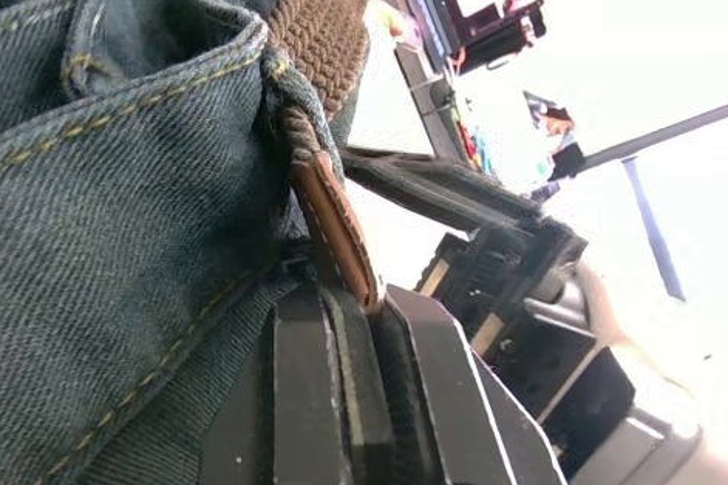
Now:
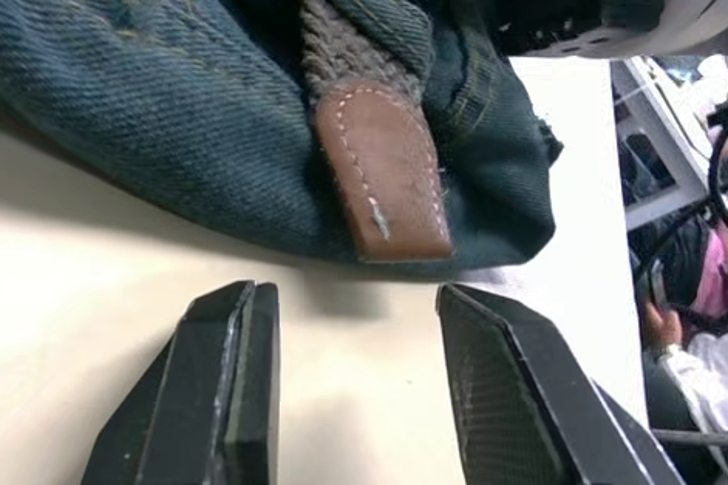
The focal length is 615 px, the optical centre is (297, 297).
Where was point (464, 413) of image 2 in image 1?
on the gripper
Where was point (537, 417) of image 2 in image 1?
on the gripper
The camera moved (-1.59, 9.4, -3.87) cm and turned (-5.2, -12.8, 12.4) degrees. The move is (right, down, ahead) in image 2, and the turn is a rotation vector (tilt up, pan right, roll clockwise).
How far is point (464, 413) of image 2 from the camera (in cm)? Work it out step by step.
In image 1: it moves with the camera, so can't triangulate
Estimated depth ≈ 8.8 cm
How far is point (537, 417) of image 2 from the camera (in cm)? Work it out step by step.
In image 1: it moves with the camera, so can't triangulate
Estimated depth ≈ 6.5 cm
